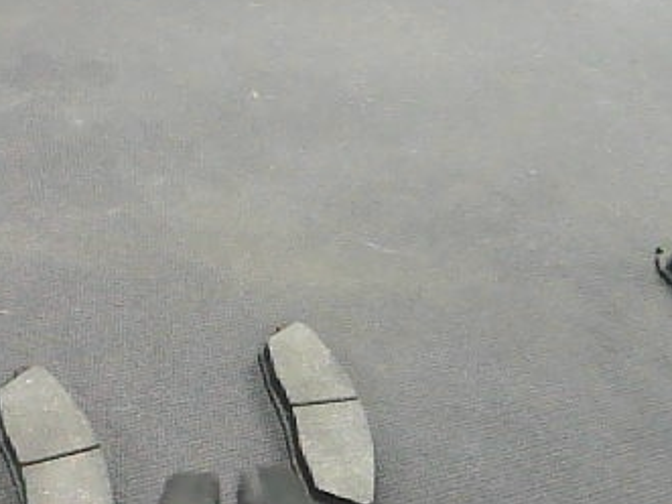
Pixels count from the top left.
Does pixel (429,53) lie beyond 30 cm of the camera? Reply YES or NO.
YES
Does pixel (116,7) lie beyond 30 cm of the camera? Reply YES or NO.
YES
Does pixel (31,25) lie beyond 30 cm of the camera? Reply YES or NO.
YES
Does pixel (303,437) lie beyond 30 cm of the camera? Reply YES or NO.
YES
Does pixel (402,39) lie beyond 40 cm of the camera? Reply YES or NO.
YES
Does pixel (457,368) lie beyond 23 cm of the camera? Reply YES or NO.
YES
